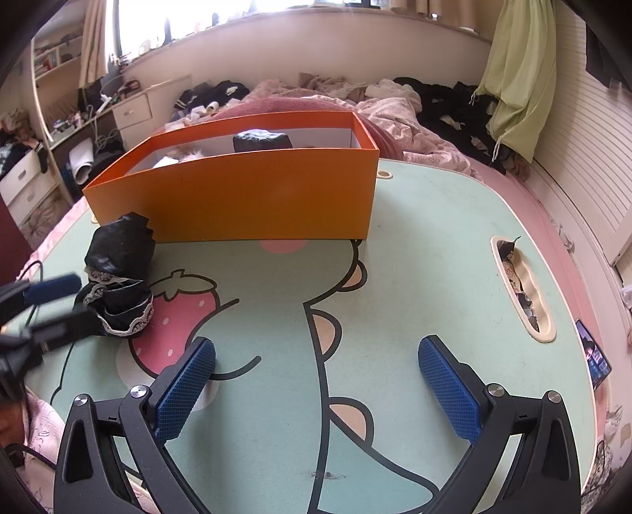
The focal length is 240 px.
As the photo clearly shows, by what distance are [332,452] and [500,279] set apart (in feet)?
0.520

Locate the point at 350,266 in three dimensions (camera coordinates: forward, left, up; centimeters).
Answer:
(15.4, -2.2, 0.1)

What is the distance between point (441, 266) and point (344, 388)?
0.106 metres

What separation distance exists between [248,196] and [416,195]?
0.161 meters

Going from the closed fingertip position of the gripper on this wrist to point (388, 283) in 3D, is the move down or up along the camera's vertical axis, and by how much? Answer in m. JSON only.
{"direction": "up", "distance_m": 0.027}

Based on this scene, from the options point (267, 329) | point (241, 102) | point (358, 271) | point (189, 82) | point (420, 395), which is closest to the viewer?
point (420, 395)

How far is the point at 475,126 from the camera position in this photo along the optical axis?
30.12 inches

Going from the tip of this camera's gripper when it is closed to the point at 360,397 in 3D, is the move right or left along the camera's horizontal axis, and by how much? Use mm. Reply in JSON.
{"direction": "right", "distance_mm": 19}

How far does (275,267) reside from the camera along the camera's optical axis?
0.507 ft

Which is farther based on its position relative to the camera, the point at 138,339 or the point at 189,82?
the point at 189,82

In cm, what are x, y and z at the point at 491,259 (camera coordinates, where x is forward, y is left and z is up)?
(15.5, -13.8, 0.7)

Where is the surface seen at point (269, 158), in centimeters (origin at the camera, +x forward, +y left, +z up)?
(12.5, 2.6, 6.2)

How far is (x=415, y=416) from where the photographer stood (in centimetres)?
8.9

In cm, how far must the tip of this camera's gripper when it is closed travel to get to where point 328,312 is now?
1.4

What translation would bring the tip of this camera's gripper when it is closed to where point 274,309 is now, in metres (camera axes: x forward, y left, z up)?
(0.003, 0.024, 0.014)

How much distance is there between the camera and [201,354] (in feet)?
0.312

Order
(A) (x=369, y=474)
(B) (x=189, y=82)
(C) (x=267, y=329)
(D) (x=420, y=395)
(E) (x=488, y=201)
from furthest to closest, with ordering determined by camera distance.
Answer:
1. (B) (x=189, y=82)
2. (E) (x=488, y=201)
3. (C) (x=267, y=329)
4. (D) (x=420, y=395)
5. (A) (x=369, y=474)

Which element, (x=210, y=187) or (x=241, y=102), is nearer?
(x=210, y=187)

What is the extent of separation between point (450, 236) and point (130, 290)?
0.747ft

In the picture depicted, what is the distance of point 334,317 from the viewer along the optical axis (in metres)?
0.128

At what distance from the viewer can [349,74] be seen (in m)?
0.955

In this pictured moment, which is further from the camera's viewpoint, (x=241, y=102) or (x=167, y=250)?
(x=241, y=102)

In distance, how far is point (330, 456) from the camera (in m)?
0.079

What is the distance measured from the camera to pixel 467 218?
192 mm

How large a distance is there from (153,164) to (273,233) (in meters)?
0.204

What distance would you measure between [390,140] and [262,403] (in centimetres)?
36.5

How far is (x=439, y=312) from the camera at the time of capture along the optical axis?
12.7 centimetres
